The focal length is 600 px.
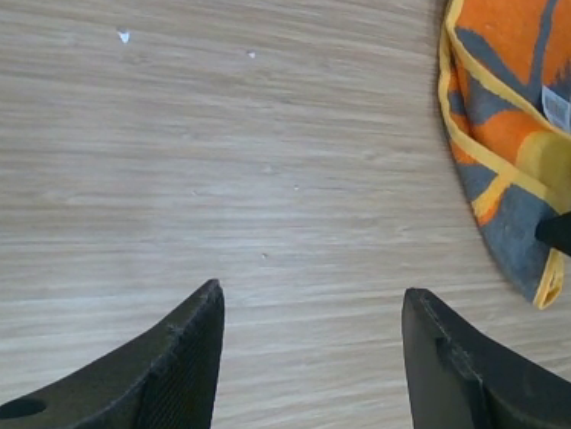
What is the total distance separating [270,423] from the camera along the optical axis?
35.1 cm

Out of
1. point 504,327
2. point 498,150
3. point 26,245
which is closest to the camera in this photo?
point 26,245

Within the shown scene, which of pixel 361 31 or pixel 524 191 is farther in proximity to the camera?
pixel 524 191

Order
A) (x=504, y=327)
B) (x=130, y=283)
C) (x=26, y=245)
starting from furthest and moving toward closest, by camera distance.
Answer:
(x=504, y=327) → (x=130, y=283) → (x=26, y=245)

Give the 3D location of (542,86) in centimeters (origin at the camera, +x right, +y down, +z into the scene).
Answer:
(18.1, -9.0, 41.0)

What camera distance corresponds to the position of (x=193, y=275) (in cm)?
32.2

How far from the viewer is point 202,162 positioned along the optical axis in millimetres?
318

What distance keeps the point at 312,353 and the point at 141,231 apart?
12.6 centimetres

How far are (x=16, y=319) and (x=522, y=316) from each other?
0.337 meters

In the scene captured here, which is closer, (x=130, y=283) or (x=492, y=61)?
(x=130, y=283)

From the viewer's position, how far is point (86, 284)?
29.9 cm

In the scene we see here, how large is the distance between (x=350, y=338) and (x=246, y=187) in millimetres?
117

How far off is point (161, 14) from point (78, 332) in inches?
6.34

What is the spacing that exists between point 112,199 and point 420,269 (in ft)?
0.651

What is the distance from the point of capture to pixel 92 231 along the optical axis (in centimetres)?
29.8

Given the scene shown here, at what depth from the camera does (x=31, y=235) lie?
0.940 feet

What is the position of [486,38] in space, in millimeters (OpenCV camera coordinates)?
(130, -114, 381)

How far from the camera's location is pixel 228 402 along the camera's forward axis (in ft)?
1.108

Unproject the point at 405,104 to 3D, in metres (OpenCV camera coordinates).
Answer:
(0.075, -0.068, 0.369)

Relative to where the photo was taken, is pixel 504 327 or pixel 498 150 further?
pixel 504 327

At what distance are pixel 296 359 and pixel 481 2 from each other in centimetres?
24.9

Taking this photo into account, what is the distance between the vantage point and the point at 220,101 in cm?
31.9

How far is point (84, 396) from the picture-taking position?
79 millimetres
